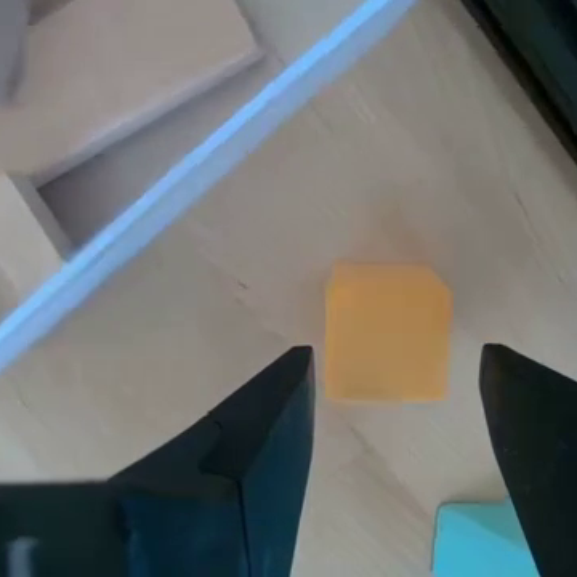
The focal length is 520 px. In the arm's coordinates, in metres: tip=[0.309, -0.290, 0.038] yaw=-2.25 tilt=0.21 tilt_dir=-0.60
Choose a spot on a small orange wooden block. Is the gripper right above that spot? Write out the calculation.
Small orange wooden block: at (388, 298)
Going straight down, the gripper lands at: (388, 347)
Error right in the picture ≈ 0.000 m
Error up in the picture ≈ 0.013 m
Picture right, in the arm's axes = (cos(yaw), sin(yaw)) = (cos(-2.25), sin(-2.25)) = (-0.628, -0.778)
Picture up, in the arm's axes = (-sin(yaw), cos(yaw)) = (0.778, -0.628)
Move = error right · picture right + error up · picture up = 0.000 · (-0.628, -0.778) + 0.013 · (0.778, -0.628) = (0.010, -0.008) m
New position = tip + move = (0.309, -0.290) + (0.010, -0.008) = (0.319, -0.298) m
Distance to move = √(0.010² + (-0.008)²) = 0.013 m
Lined up (within 0.02 m)? 0.013 < 0.02, so yes
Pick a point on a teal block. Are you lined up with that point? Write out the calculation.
Teal block: at (481, 547)
Going straight down, the gripper lands at: (388, 347)
Error right in the picture ≈ 0.033 m
Error up in the picture ≈ -0.072 m
Picture right, in the arm's axes = (cos(yaw), sin(yaw)) = (cos(-2.25), sin(-2.25)) = (-0.628, -0.778)
Picture up, in the arm's axes = (-sin(yaw), cos(yaw)) = (0.778, -0.628)
Move = error right · picture right + error up · picture up = 0.033 · (-0.628, -0.778) + (-0.072) · (0.778, -0.628) = (-0.077, 0.020) m
New position = tip + move = (0.309, -0.290) + (-0.077, 0.020) = (0.232, -0.270) m
Distance to move = √((-0.077)² + 0.020²) = 0.080 m
Lined up (within 0.02 m)? 0.080 ≥ 0.02, so no
